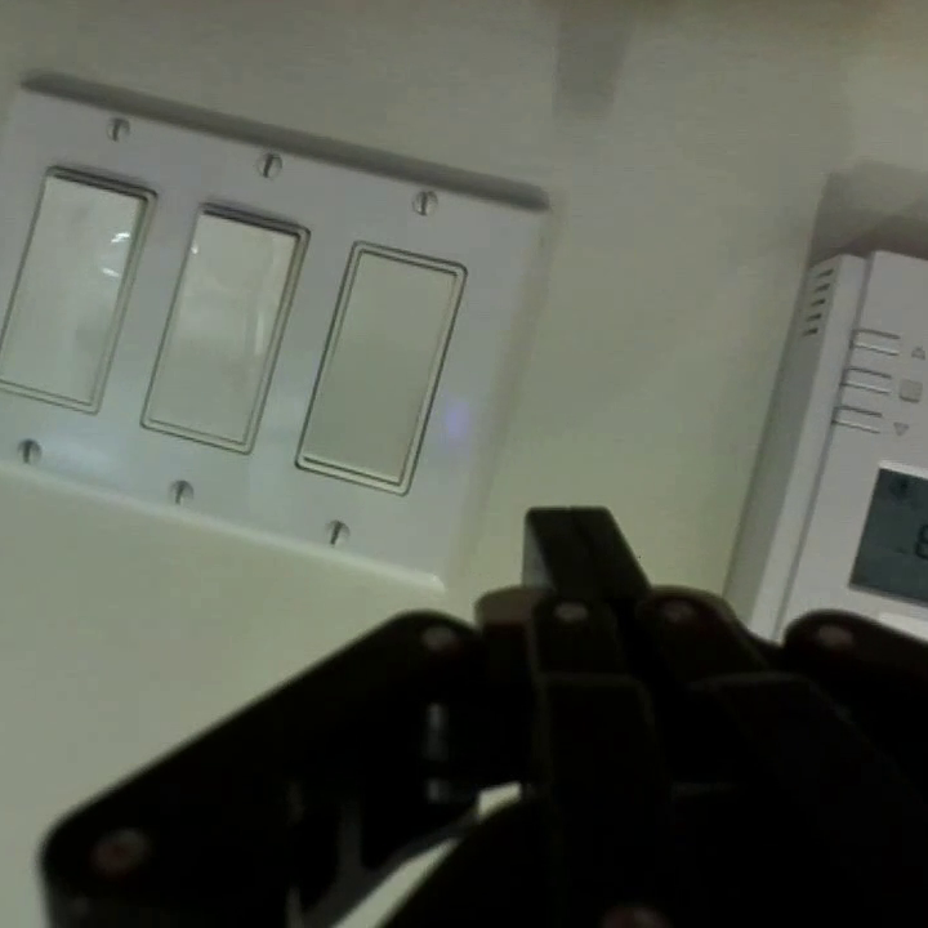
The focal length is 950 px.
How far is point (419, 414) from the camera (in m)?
0.275
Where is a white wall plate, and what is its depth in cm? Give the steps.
Pixel: (258, 253)
Edges: (190, 517), (289, 133)
Span in the image = sqrt((289 - 190)**2 + (517 - 133)**2) = 397 px
True span ~ 11.7 cm
Depth = focal length * true span / span in the image = 950 * 11.7 / 397 = 28.0 cm
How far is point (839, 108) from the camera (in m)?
0.274
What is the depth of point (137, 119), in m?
0.281
